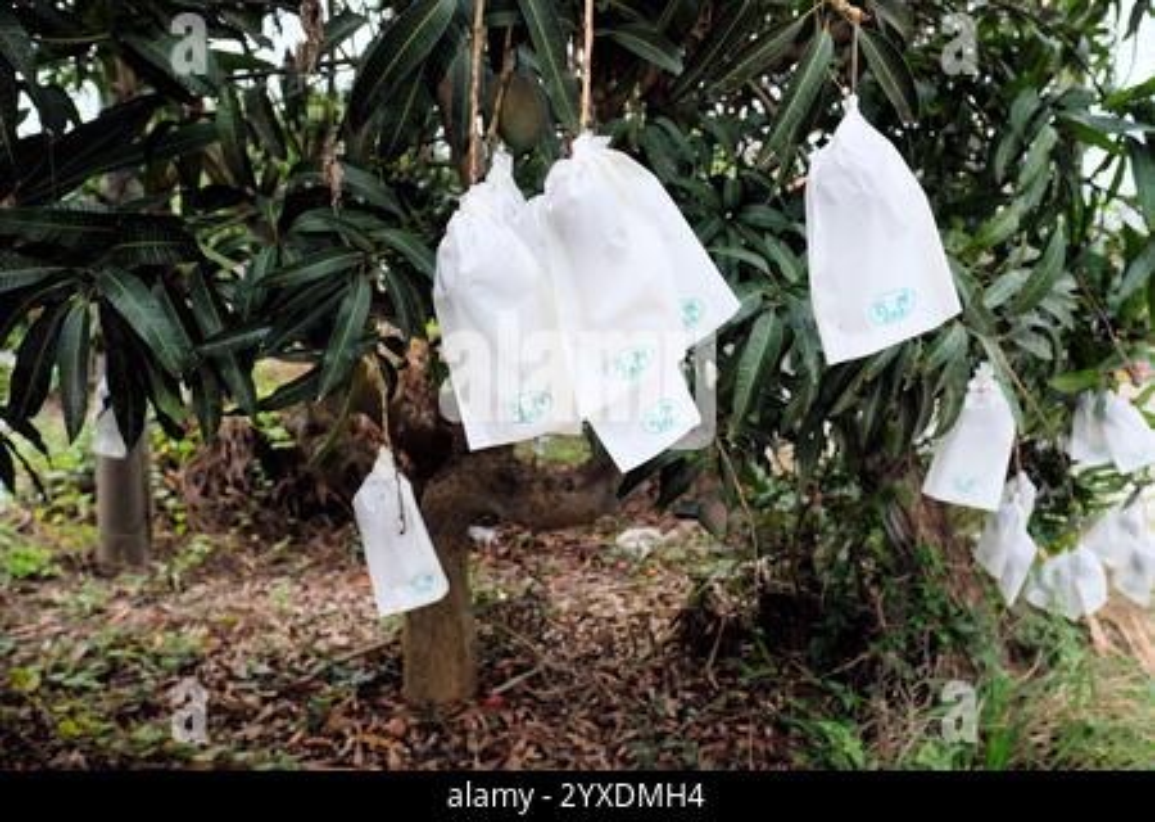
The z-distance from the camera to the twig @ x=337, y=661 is 10 feet.
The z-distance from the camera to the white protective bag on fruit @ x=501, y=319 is 5 feet.
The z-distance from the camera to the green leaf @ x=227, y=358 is 6 feet.
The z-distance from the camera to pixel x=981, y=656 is 10 feet.
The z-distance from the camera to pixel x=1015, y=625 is 11 feet.
